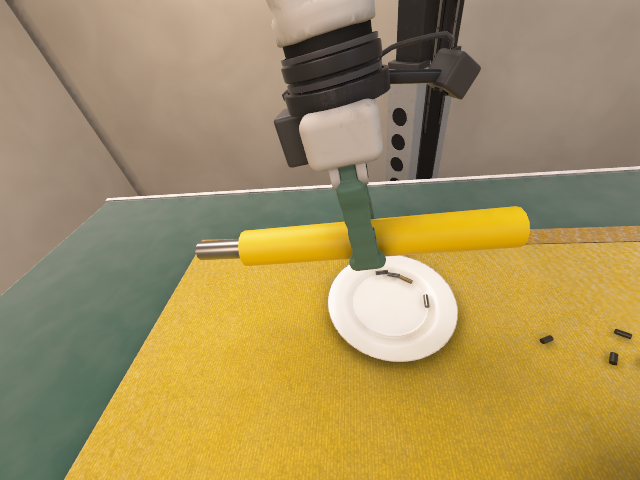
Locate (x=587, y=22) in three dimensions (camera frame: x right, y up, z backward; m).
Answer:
(1.161, 0.944, -1.168)

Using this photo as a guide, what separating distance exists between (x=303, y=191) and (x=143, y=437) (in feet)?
1.473

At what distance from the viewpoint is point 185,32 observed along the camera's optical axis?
4.328 ft

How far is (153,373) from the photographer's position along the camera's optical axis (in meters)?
0.305

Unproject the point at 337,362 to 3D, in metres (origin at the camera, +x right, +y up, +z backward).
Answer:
(0.019, -0.131, -0.289)

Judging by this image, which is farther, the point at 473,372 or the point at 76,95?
the point at 76,95

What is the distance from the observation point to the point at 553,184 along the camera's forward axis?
486mm

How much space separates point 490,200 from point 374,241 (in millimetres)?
370

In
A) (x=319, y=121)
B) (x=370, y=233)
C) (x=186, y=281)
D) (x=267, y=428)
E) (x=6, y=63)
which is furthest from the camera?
(x=6, y=63)

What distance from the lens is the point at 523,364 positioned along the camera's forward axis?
265 mm

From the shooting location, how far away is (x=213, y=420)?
26.2cm

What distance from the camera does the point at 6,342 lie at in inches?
14.82

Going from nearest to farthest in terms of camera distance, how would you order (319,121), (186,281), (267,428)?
(319,121) → (267,428) → (186,281)

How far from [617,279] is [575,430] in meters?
0.204

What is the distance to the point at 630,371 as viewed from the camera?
250mm

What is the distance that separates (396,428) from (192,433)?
191 mm

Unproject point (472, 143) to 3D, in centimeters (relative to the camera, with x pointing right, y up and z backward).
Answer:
(88.5, 56.0, -156.2)

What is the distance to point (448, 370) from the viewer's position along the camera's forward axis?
270 millimetres

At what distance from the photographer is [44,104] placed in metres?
1.401

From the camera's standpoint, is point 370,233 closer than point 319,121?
No

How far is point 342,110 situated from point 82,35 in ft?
6.470

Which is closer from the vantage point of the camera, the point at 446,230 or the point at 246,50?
the point at 446,230

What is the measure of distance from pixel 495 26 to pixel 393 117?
0.869 metres
